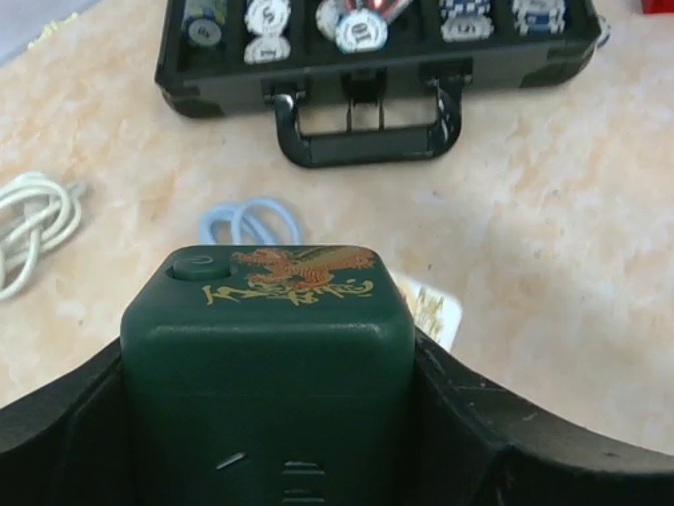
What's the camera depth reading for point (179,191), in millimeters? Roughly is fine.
466
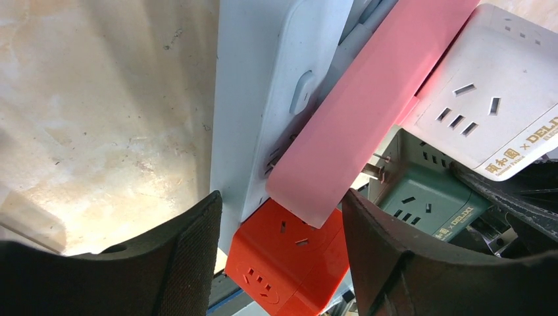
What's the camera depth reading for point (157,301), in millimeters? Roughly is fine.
66
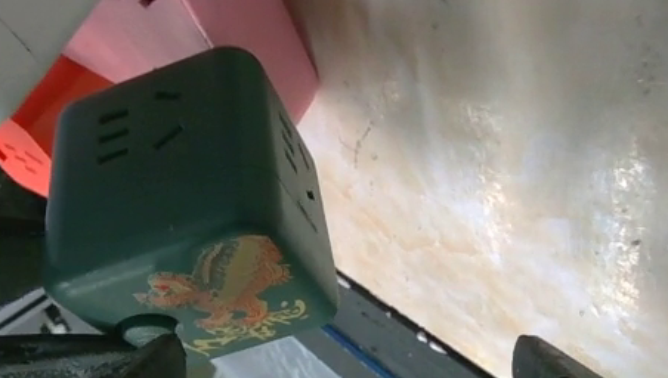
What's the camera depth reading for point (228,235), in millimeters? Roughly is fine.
133
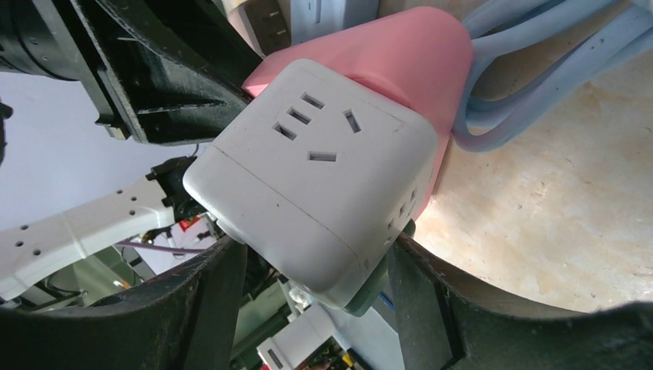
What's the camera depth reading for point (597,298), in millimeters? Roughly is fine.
162
